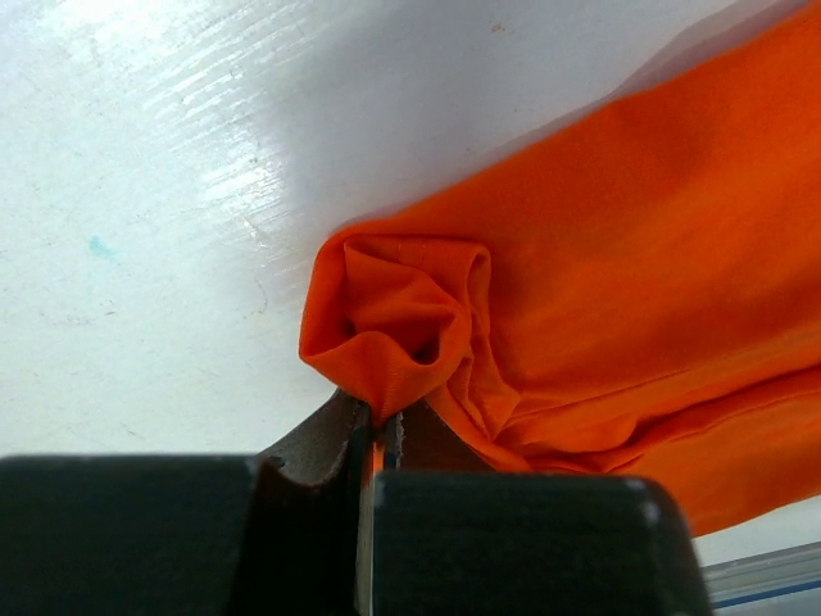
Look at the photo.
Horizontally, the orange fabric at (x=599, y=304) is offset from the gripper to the right.
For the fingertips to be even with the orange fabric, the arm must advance 11 mm.
